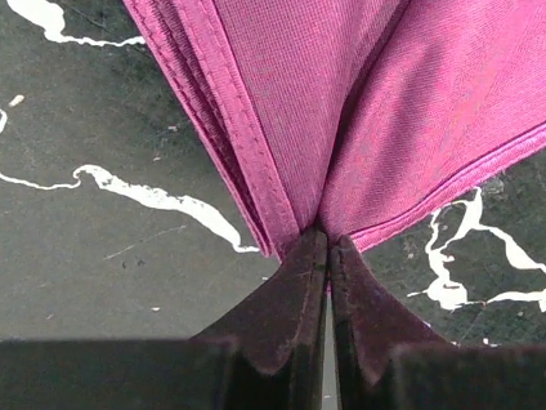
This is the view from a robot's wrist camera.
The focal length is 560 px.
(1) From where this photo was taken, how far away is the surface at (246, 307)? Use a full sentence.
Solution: From the look of it, the surface at (246, 307) is 9.4 cm from the camera.
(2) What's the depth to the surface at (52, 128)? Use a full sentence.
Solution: From the lens, the surface at (52, 128) is about 13.1 cm away.
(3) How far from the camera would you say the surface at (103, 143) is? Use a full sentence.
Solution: The surface at (103, 143) has a depth from the camera of 13.6 cm.
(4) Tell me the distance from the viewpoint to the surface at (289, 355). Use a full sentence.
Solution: Measured from the camera, the surface at (289, 355) is 7.0 cm away.
